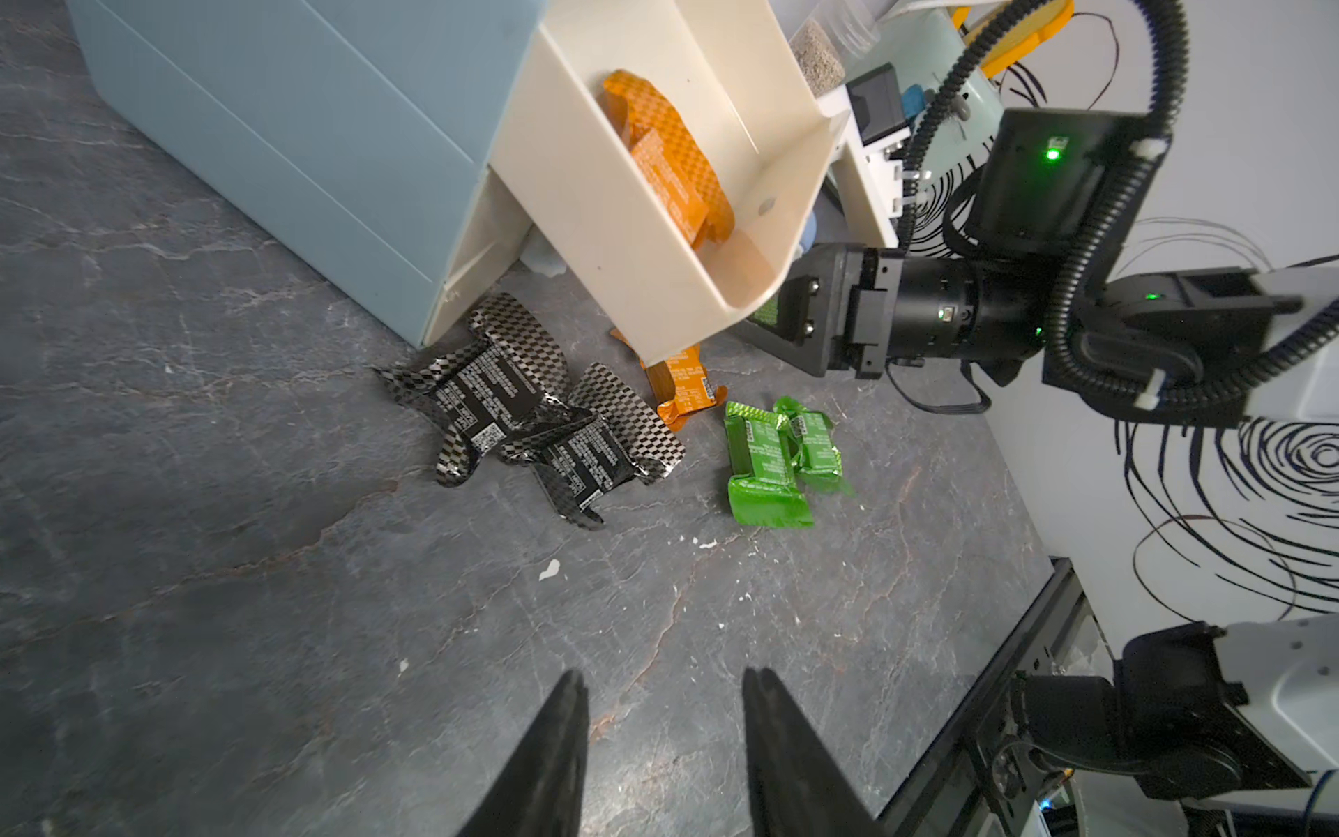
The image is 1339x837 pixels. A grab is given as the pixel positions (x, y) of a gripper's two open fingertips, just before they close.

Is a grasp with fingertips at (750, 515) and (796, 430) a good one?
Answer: No

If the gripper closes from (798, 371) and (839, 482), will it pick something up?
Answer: No

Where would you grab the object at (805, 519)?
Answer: [[757, 402], [787, 535]]

